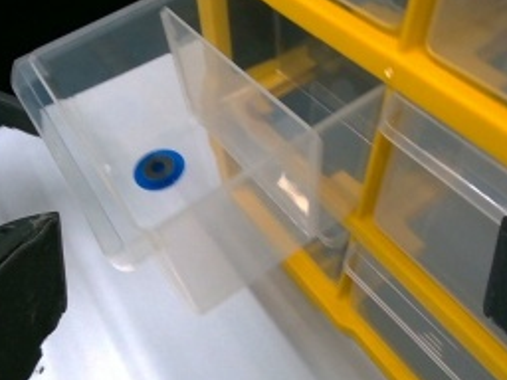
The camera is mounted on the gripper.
Depth of the blue disc from the viewer?
The blue disc appears at a camera distance of 23.9 cm.
Could you tell me the width of the blue disc?
From the image, the width of the blue disc is estimated at 2.7 cm.
